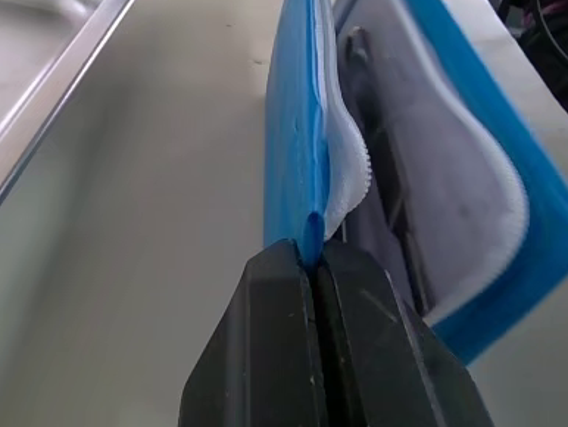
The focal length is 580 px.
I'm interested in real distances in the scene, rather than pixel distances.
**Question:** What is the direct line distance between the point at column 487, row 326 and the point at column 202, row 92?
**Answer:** Close to 17.0 centimeters.

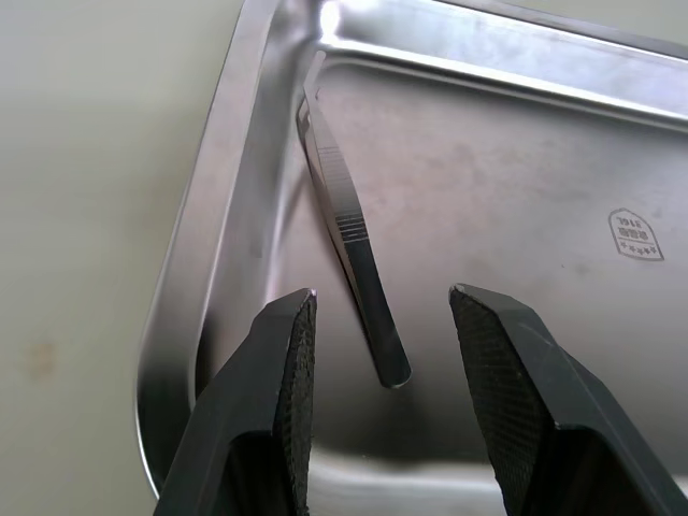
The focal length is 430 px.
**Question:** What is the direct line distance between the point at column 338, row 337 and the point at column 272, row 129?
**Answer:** Close to 7.3 centimeters.

